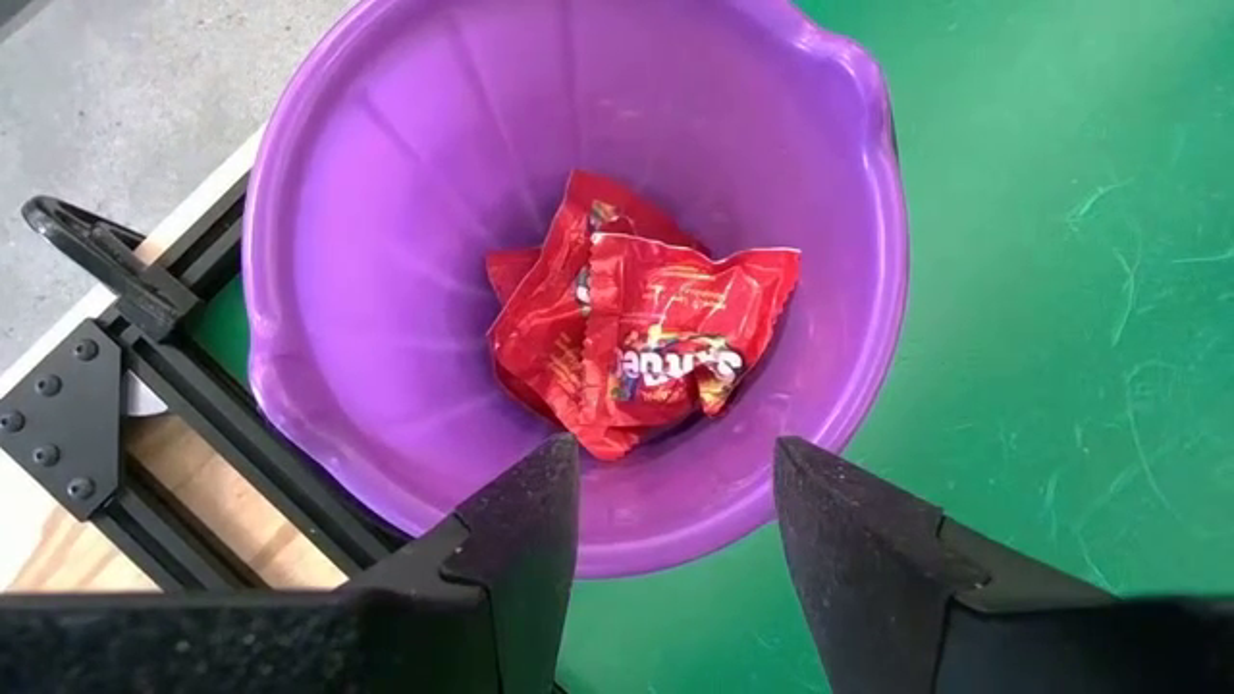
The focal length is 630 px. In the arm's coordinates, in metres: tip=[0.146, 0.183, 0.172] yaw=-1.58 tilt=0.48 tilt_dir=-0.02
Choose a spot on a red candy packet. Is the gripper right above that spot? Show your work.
Red candy packet: pixel (637, 319)
Going straight down, the gripper lands at: (650, 447)
Error right in the image ≈ -0.004 m
Error up in the image ≈ 0.046 m
Image right, in the arm's axes = (cos(yaw), sin(yaw)) = (cos(-1.58), sin(-1.58)) = (-0.009, -1.000)
Image up, in the arm's axes = (-sin(yaw), cos(yaw)) = (1.000, -0.009)
Move = error right × image right + error up × image up = -0.004 × (-0.009, -1.000) + 0.046 × (1.000, -0.009) = (0.046, 0.004) m
New position = tip + move = (0.146, 0.183) + (0.046, 0.004) = (0.192, 0.187) m
Length of the move = √(0.046² + 0.004²) = 0.046 m
Lined up (within 0.02 m)? 0.046 ≥ 0.02, so no
